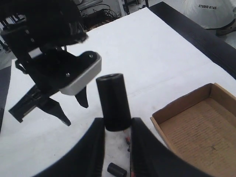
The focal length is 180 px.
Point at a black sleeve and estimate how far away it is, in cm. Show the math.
Location: (113, 101)
Endpoints: (109, 74), (119, 131)
Span in the image = √((119 − 109)² + (131 − 74)²) = 58 px
Real span ≈ 3.6 cm
Distance from the camera = focal length × real span ÷ span in the image = 180 × 3.6 ÷ 58 = 11.2 cm
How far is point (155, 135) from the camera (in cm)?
37.1
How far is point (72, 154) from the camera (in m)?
0.07
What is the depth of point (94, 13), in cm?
209.1
